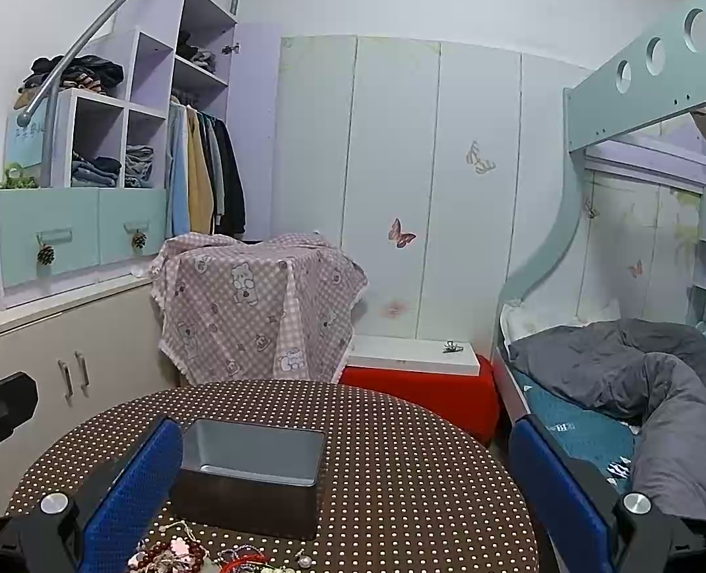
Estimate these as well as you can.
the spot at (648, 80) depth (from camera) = 0.9 m.
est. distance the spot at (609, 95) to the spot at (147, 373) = 1.9 m.
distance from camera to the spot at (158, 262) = 1.2 m.
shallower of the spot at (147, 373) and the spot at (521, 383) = The spot at (147, 373).
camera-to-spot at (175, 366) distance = 1.3 m.
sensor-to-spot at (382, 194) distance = 1.8 m.
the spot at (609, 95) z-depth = 1.1 m.
